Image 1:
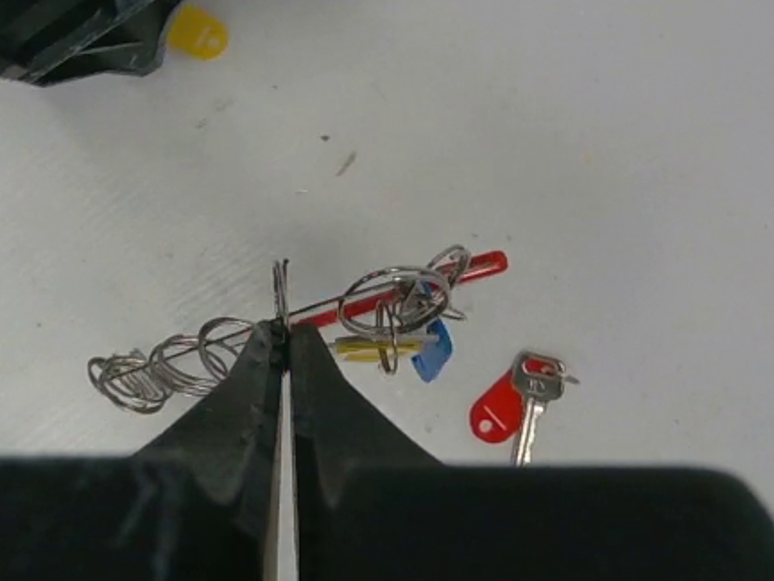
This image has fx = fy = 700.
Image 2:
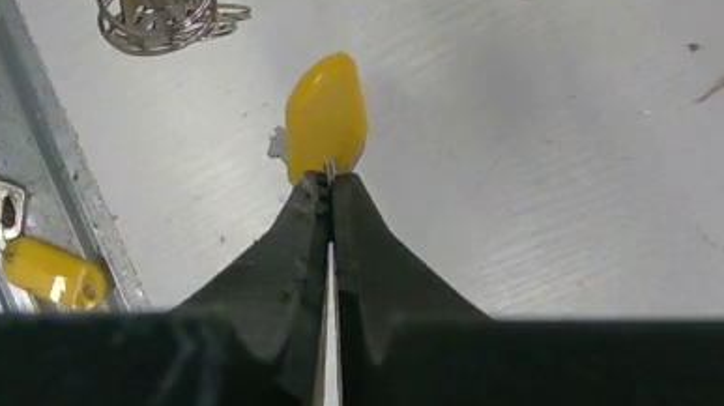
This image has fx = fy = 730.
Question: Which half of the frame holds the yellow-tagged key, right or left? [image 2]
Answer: left

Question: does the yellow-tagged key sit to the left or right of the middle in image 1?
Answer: left

